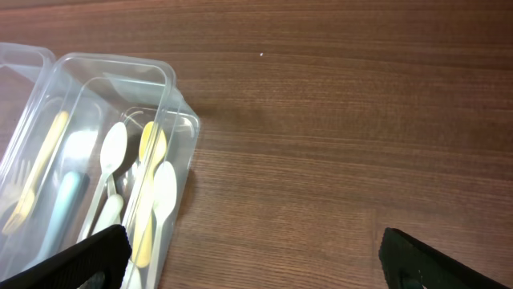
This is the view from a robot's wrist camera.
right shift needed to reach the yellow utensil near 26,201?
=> no
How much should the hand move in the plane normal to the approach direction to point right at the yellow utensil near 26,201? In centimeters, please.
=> 23.3 to the left, 9.2 down
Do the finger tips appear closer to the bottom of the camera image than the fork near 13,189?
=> yes
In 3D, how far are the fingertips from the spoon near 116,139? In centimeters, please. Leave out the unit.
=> 26.8
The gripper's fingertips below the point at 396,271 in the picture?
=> no
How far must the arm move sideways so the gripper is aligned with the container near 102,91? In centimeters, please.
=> 17.7 to the left
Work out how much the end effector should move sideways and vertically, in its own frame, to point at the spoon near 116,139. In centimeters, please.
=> 16.3 to the left, 5.1 down
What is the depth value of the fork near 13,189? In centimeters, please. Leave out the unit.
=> 24.2
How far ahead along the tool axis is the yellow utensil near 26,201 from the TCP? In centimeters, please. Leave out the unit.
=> 14.0
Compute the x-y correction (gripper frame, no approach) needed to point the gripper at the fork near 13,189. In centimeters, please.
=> 22.7 to the left, 6.8 down
